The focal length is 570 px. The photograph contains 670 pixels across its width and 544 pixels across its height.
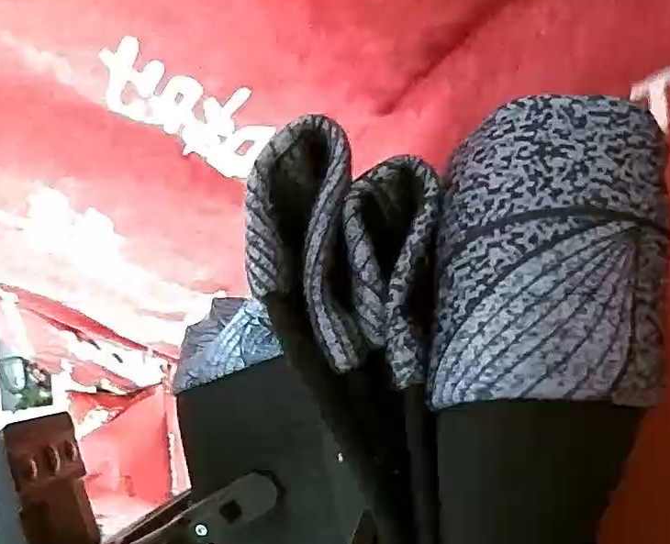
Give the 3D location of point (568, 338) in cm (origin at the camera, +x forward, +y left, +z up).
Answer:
(8.0, -3.5, -1.0)

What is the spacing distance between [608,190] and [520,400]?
0.038 metres

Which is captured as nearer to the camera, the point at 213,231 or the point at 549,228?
the point at 549,228

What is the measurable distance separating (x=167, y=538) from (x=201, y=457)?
4.6cm

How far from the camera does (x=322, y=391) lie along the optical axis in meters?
0.107

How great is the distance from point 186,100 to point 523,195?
1.081ft

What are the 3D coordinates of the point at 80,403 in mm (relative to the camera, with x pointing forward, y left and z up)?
(1821, 916, -406)

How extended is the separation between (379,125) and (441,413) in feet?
1.068

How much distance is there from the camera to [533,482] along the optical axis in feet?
0.257

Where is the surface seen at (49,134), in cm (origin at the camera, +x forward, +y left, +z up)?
(44.7, 25.6, 13.0)

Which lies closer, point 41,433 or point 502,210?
point 502,210

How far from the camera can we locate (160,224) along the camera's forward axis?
23.33 inches

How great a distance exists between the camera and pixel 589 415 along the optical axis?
77 millimetres

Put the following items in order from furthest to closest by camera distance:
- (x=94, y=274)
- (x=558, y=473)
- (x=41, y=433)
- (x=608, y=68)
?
(x=94, y=274)
(x=41, y=433)
(x=608, y=68)
(x=558, y=473)

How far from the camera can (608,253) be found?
82 millimetres

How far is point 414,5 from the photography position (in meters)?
0.262

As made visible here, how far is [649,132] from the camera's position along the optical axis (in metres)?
0.088

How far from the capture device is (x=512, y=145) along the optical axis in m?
0.095

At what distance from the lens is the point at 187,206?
55.1 cm

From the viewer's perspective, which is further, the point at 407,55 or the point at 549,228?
the point at 407,55

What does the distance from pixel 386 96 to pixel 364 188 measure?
0.257 meters

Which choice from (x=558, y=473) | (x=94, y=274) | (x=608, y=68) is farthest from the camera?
(x=94, y=274)
